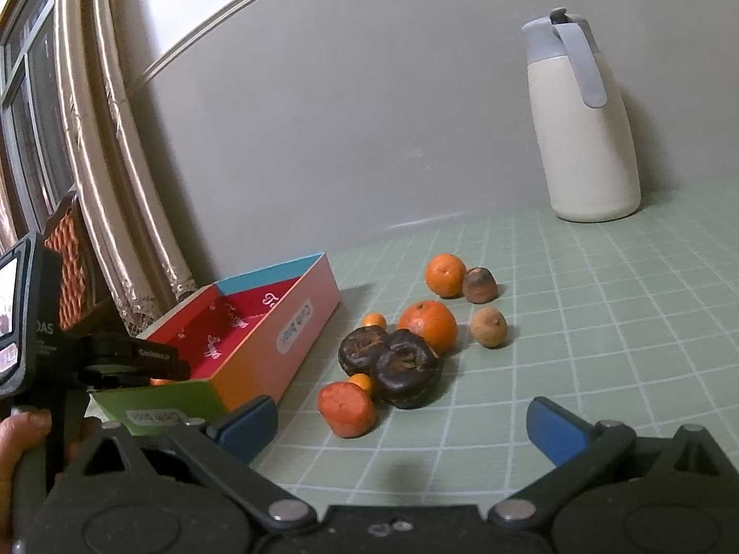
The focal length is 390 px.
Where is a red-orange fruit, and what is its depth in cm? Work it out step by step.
Pixel: (346, 409)
Edge pixels: (333, 383), (360, 435)
Apparent size = sqrt((360 - 333)**2 + (435 - 383)**2) = 59 px
Physical size ~ 3.6 cm
Distance from the camera = focal length * physical size / apparent size = 390 * 3.6 / 59 = 23.8 cm
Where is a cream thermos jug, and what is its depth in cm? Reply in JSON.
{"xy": [586, 124], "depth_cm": 37.5}
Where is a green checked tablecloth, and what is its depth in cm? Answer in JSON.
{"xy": [671, 320], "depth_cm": 22.4}
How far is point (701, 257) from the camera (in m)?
0.281
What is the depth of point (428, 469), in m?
0.183
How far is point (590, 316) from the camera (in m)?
0.264
